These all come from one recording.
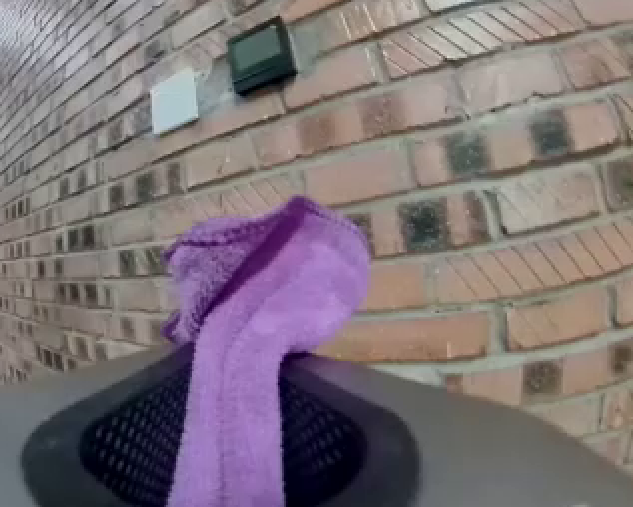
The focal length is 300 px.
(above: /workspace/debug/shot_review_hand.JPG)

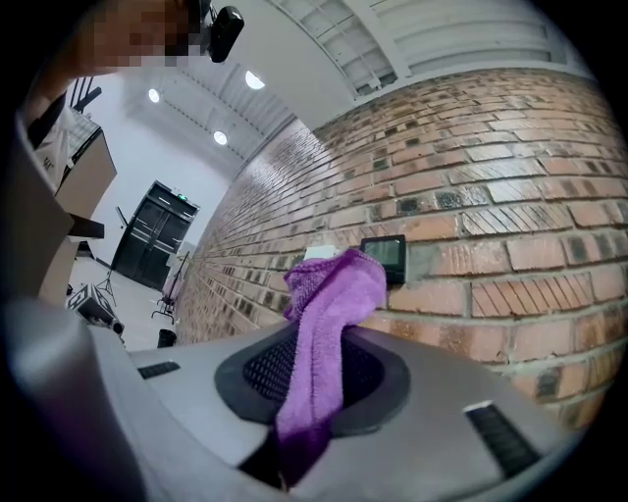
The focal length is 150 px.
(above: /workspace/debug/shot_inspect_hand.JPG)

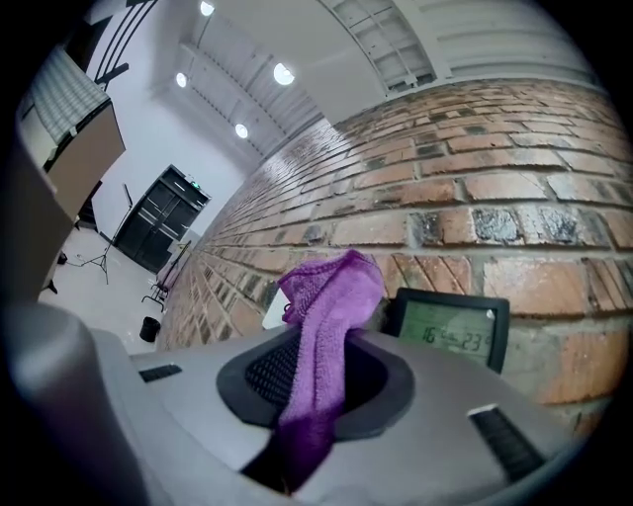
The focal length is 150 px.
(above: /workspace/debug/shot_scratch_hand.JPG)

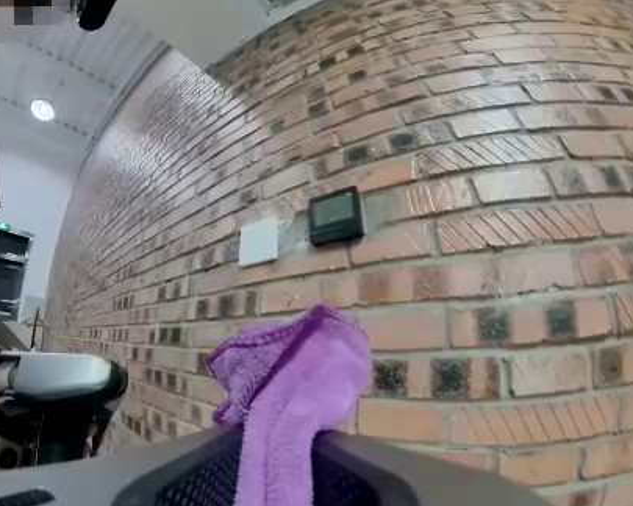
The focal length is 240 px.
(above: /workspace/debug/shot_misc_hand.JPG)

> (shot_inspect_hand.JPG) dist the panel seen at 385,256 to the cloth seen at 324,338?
approximately 21.5 cm
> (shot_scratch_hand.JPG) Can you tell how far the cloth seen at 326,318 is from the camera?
approximately 9.2 cm
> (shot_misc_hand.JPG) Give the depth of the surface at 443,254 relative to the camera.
approximately 31.7 cm
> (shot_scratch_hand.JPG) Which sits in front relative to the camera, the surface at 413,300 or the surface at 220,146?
the surface at 413,300
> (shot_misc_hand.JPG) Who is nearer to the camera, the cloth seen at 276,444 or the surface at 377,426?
the cloth seen at 276,444
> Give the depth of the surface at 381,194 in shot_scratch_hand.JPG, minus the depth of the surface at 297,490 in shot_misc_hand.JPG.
15.6 cm
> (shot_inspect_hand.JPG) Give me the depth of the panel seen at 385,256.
approximately 25.3 cm
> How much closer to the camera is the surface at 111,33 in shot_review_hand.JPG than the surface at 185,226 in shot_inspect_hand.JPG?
384.7 cm
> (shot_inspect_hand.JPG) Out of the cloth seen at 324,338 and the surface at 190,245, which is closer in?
the cloth seen at 324,338
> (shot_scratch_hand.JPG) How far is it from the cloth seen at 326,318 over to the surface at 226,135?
approximately 718.1 cm
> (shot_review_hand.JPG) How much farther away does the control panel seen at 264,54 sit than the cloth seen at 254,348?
approximately 24.2 cm
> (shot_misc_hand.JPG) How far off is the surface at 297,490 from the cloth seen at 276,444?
approximately 1.9 cm
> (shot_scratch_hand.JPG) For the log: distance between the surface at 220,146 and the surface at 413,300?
approximately 702.4 cm
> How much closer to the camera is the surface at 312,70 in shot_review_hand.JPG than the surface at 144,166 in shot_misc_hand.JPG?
68.0 cm
